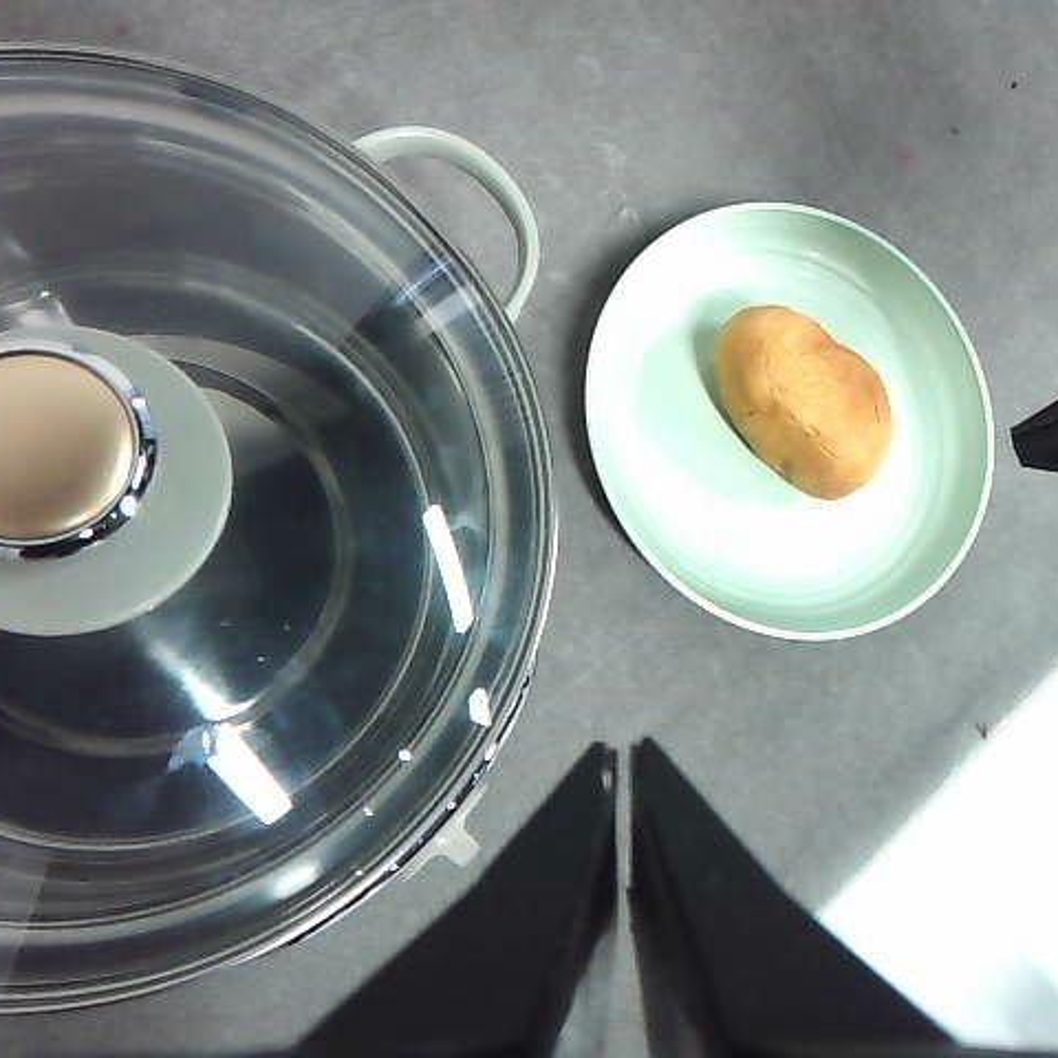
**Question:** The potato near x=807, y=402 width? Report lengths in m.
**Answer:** I'd estimate 0.060 m.

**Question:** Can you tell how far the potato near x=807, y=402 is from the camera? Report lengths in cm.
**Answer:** Around 43.6 cm.

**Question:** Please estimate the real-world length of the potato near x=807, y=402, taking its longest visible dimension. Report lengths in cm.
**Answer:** It measures roughly 9.3 cm.

